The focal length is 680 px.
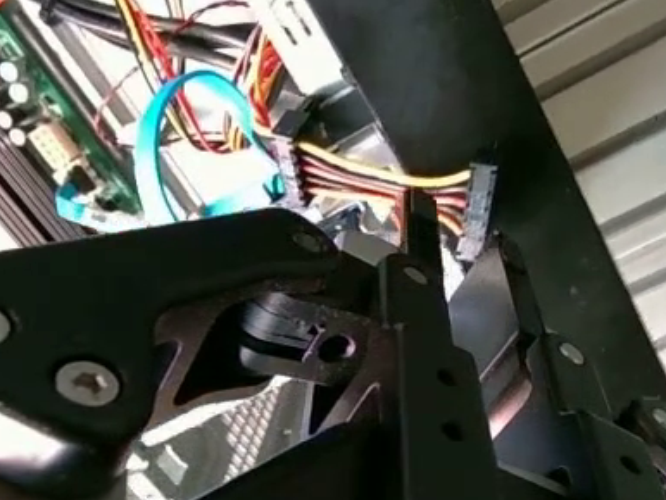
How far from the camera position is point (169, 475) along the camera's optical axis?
0.820 feet

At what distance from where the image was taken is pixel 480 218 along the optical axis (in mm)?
154

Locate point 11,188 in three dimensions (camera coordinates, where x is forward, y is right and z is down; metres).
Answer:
(0.362, -0.160, -0.030)

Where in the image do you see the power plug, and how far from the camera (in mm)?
(477, 199), 151 mm

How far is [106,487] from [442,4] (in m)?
0.124

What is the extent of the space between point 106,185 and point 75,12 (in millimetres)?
92

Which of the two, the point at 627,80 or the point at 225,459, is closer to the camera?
the point at 225,459

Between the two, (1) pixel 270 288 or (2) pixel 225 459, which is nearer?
(1) pixel 270 288

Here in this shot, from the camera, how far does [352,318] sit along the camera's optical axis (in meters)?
0.111

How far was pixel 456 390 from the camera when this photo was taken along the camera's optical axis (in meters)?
0.089

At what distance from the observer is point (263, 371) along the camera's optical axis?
110 mm

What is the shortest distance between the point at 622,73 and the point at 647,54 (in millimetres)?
14

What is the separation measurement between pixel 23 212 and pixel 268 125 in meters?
0.231

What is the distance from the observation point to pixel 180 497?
0.247 metres

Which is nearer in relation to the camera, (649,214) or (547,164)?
(547,164)

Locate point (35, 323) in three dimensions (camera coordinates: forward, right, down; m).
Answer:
(0.076, -0.032, 0.008)

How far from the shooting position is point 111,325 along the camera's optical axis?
0.080 m

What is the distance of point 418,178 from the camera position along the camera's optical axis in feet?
0.537
